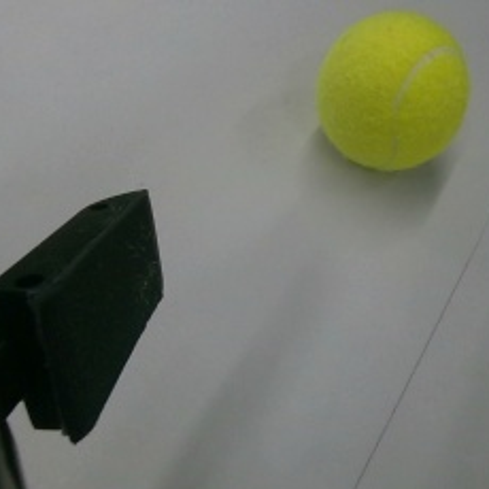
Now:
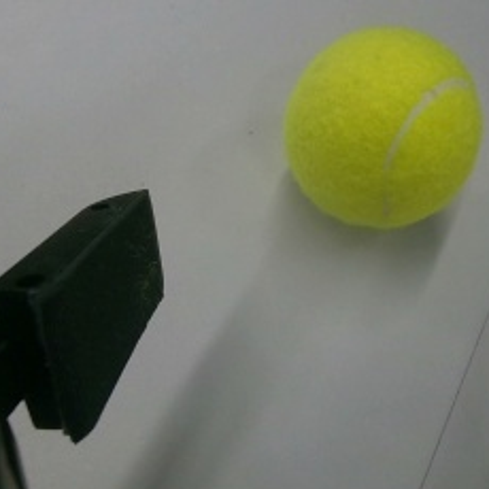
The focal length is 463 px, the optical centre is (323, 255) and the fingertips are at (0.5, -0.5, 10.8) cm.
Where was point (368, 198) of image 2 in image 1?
[381, 135]
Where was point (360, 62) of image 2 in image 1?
[376, 33]
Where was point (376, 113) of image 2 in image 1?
[388, 68]
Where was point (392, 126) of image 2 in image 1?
[399, 77]
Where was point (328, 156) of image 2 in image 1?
[350, 102]
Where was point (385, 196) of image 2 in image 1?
[394, 134]
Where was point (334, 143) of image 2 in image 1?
[356, 91]
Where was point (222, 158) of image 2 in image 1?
[262, 120]
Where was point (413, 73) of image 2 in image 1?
[415, 40]
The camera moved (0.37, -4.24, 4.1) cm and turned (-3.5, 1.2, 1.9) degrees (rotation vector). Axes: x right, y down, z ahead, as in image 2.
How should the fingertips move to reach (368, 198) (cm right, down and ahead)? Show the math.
In image 1: (381, 135)
Lens distortion: small
Corrected for the turn = (381, 135) rotated by (3.5, -1.2, -1.9) degrees = (368, 103)
Shift in y = 103 − 198 = -95 px
Pixels from centre = 103 − 255 = -152 px
Depth = (focal length × move down − pixels from centre × move ahead) ÷ shift = (463 × (-4.24) − (-152) × 4.1) ÷ (-95) = (-1963.12 − (-623.2)) ÷ (-95) = -1339.92 ÷ (-95) = 14.1 cm
Right of the camera = (x − centre x) × depth ÷ focal length = (368 − 323) × 14.1 ÷ 463 = 1.4 cm
Down from the camera = (y − centre y) × depth ÷ focal length = (198 − 255) × 14.1 ÷ 463 = -1.7 cm
From the fingertips = (right, down, depth) − fingertips = (1.4, -1.7, 14.1) − (0.5, -0.5, 10.8) = (0.9, -1.2, 3.3) cm
Between the fingers? no
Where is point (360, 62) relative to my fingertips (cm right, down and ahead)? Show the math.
In image 1: (376, 33)
Lens distortion: small
Corrected for the turn = (376, 33) rotated by (3.5, -1.2, -1.9) degrees = (360, -4)
Shift in y = -4 − 62 = -66 px
Pixels from centre = -4 − 255 = -259 px
Depth = (focal length × move down − pixels from centre × move ahead) ÷ shift = (463 × (-4.24) − (-259) × 4.1) ÷ (-66) = (-1963.12 − (-1061.9)) ÷ (-66) = -901.22 ÷ (-66) = 13.7 cm
Right of the camera = (x − centre x) × depth ÷ focal length = (360 − 323) × 13.7 ÷ 463 = 1.1 cm
Down from the camera = (y − centre y) × depth ÷ focal length = (62 − 255) × 13.7 ÷ 463 = -5.7 cm
From the fingertips = (right, down, depth) − fingertips = (1.1, -5.7, 13.7) − (0.5, -0.5, 10.8) = (0.6, -5.2, 2.9) cm
Between the fingers? no
